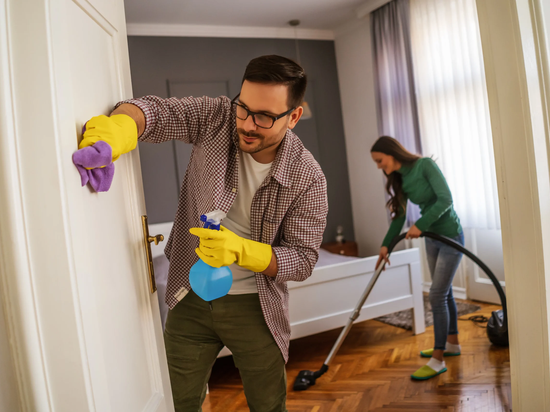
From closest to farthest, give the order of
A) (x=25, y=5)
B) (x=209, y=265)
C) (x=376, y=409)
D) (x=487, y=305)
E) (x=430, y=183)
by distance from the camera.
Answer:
(x=25, y=5) < (x=209, y=265) < (x=376, y=409) < (x=430, y=183) < (x=487, y=305)

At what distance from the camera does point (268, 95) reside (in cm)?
126

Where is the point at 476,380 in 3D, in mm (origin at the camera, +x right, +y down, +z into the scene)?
(1128, 976, 2457)

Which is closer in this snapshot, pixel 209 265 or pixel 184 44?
pixel 209 265

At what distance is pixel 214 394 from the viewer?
2548 mm

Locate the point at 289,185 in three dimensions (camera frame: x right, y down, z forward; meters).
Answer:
(0.05, -0.06, 1.36)

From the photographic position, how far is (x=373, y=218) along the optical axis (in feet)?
15.8

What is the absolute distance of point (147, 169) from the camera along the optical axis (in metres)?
4.24

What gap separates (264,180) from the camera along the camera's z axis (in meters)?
1.36

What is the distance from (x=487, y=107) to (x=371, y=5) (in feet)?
5.35

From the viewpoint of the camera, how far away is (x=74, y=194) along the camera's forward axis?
73 centimetres

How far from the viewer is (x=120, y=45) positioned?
113cm

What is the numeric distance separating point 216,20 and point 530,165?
3663 mm

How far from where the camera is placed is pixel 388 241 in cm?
279

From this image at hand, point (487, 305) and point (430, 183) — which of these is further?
point (487, 305)

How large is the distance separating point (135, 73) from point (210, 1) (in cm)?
100

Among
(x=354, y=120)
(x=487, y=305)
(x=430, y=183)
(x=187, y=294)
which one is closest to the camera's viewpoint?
(x=187, y=294)

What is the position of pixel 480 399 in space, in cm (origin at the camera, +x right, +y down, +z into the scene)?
(105, 99, 224)

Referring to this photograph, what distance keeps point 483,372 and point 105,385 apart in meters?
2.39

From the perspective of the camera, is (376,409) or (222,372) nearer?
(376,409)

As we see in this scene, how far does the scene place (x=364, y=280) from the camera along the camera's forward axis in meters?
3.10

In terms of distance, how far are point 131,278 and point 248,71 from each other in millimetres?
674

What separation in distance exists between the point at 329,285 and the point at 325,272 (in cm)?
11
